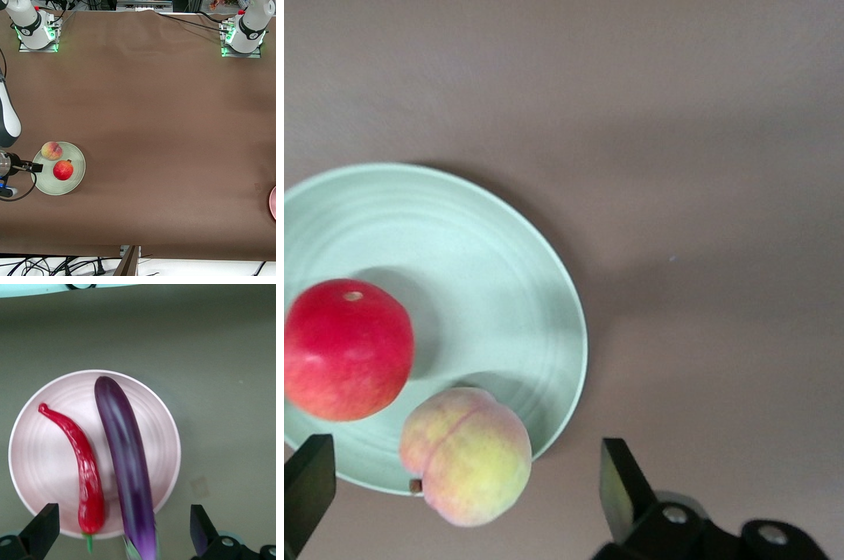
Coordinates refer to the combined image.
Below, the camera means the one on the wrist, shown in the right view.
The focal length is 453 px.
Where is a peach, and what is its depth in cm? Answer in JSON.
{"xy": [466, 456], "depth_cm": 23.8}
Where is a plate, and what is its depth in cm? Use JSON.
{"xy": [475, 281], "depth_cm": 28.6}
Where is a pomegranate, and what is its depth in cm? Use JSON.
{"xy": [346, 348], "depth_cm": 23.2}
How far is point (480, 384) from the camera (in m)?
0.31
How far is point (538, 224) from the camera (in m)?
0.28
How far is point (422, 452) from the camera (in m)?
0.25
